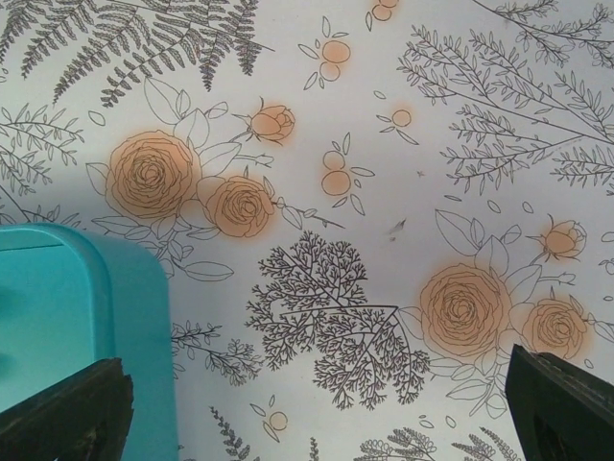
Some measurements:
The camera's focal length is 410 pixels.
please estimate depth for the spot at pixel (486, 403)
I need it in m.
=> 0.170 meters
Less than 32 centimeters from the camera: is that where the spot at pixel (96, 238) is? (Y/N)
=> Y
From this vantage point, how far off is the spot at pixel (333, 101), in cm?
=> 18.6 centimeters
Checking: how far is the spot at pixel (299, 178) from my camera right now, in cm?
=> 18.1 centimeters
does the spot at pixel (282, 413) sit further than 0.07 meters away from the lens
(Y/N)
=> Y
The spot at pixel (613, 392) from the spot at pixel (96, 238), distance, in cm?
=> 13.6 centimeters
